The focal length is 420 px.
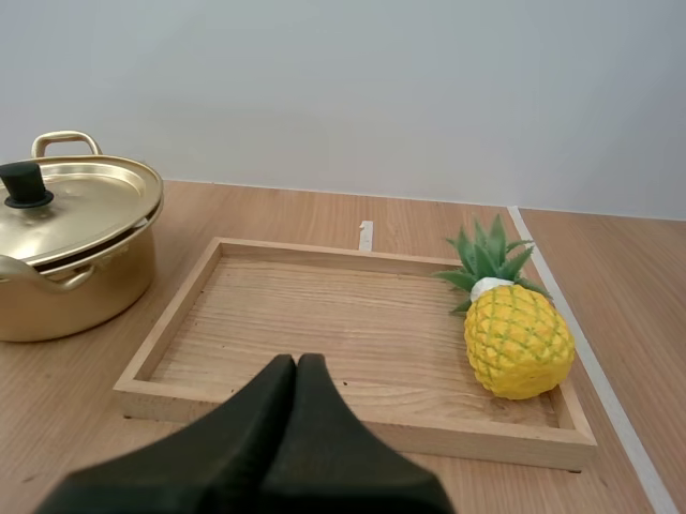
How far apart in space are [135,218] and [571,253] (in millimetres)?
382

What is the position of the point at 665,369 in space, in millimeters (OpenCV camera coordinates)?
(223, 76, 287)

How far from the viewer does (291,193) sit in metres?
0.480

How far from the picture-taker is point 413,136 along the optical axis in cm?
43.8

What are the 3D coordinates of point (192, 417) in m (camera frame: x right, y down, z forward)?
(-0.087, 0.089, 0.234)

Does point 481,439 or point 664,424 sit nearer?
point 481,439

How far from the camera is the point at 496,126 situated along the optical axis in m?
0.424

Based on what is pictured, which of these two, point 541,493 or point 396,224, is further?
point 396,224

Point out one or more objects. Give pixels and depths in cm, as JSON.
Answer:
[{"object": "shallow rectangular wooden tray", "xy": [391, 386], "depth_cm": 25.7}]

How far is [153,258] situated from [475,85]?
13.24 inches

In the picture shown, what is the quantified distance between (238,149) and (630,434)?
1.410 feet

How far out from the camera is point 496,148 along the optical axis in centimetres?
43.7

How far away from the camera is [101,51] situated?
1.361 ft

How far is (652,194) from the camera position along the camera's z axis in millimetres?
451

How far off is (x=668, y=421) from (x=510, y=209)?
0.876ft

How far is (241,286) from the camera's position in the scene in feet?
1.074

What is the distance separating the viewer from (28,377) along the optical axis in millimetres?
259

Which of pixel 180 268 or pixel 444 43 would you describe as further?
pixel 444 43
